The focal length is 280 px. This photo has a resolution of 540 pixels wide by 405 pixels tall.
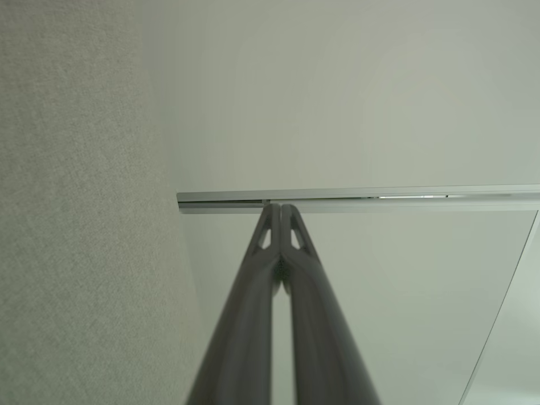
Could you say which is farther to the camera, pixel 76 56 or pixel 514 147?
pixel 514 147

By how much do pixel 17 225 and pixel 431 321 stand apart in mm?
1019

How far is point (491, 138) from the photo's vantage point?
0.615 metres

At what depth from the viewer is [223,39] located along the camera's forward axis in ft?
1.937

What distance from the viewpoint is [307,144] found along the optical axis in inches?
26.61

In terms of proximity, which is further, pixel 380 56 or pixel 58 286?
pixel 380 56

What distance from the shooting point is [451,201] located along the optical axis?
27.04 inches

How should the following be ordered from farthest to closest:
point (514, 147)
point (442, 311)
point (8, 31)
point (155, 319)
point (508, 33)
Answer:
point (442, 311) > point (514, 147) > point (508, 33) > point (155, 319) > point (8, 31)

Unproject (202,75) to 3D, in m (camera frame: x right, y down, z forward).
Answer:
(-0.150, -0.284, 0.628)

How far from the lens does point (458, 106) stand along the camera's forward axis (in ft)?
1.951

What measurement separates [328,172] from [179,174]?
383 mm

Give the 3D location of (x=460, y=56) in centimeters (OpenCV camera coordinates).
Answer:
(40.2, -30.9, 55.0)

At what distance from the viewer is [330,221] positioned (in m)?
0.770

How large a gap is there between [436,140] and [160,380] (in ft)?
2.276

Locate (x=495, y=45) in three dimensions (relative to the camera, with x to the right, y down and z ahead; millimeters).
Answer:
(470, -328, 531)

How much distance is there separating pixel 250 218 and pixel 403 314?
1.863ft

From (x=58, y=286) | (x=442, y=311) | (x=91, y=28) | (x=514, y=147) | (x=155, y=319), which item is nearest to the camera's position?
(x=58, y=286)

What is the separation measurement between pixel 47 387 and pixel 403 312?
908 mm

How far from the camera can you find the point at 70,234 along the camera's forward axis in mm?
201

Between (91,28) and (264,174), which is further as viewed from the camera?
(264,174)

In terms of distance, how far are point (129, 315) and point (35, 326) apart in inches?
3.86

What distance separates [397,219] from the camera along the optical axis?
2.440ft

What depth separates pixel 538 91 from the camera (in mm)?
557
